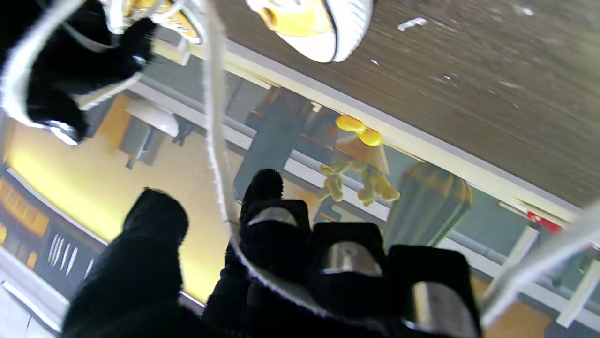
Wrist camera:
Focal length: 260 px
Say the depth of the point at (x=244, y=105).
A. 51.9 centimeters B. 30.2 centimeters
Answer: A. 51.9 centimeters
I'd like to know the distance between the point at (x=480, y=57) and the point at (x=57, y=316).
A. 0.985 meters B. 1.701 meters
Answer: A. 0.985 meters
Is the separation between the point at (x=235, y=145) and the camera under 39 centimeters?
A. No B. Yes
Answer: A. No
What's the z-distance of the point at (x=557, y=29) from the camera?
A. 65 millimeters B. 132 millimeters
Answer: B. 132 millimeters
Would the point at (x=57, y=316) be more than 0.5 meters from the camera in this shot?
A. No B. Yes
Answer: B. Yes
